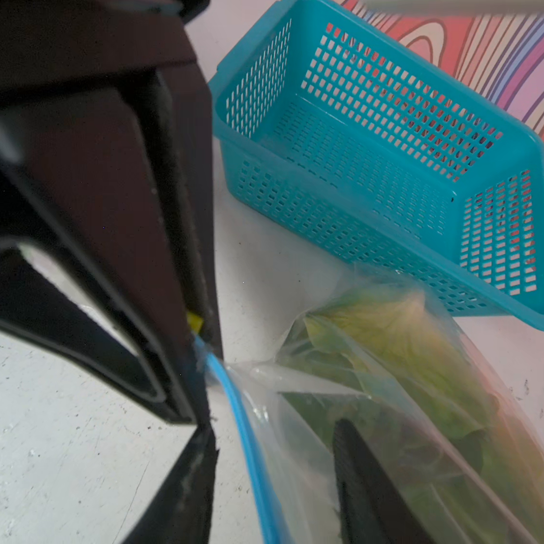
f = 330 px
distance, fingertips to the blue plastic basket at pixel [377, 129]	44.0 cm
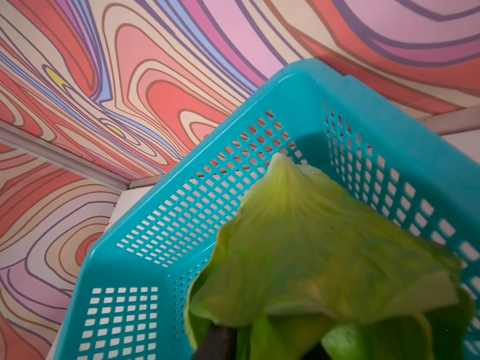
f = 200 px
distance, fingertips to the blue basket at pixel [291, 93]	14.7 cm
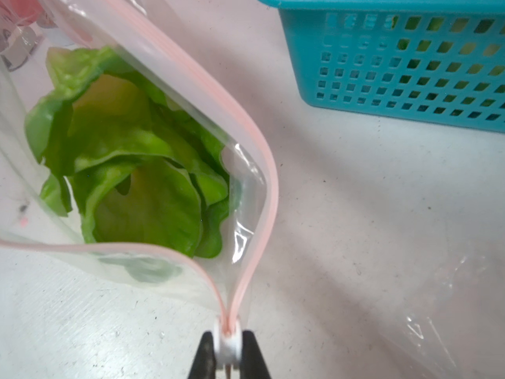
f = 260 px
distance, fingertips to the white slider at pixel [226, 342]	1.0 cm
